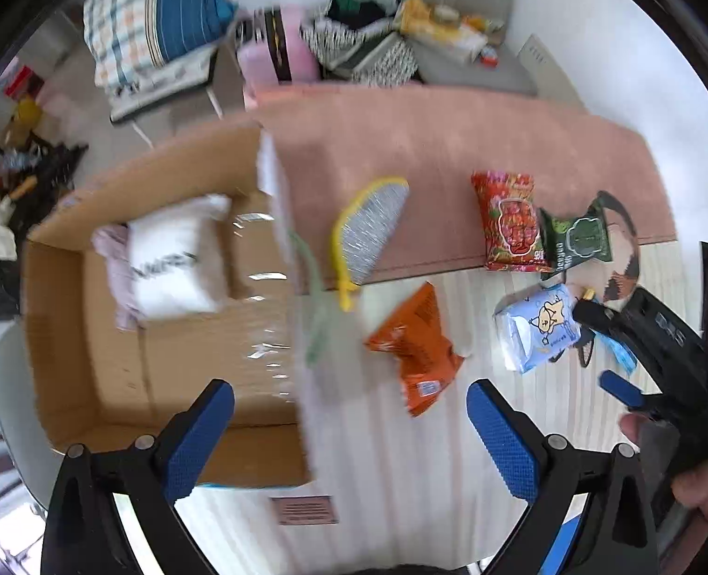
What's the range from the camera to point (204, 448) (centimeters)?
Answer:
7.5
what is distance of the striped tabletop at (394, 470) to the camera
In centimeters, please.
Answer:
25.6
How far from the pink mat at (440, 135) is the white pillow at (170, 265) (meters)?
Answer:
0.301
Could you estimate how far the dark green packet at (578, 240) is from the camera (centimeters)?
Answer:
24.5
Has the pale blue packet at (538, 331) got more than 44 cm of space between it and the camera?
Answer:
no
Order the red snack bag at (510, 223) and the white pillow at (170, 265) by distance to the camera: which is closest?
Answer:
white pillow
